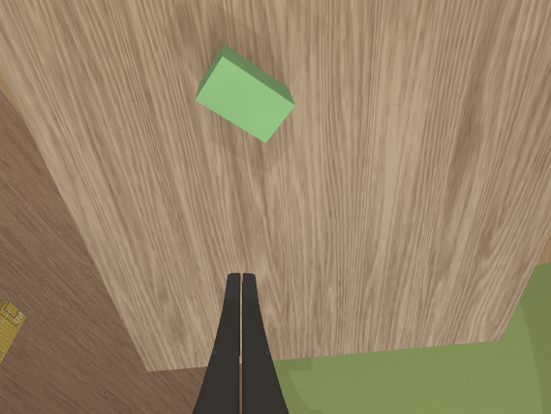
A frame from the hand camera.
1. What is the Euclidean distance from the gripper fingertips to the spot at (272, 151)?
Around 141mm
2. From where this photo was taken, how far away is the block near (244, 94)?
Around 212mm
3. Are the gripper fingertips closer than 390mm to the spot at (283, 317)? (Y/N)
Y
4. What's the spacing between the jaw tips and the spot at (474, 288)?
Around 321mm
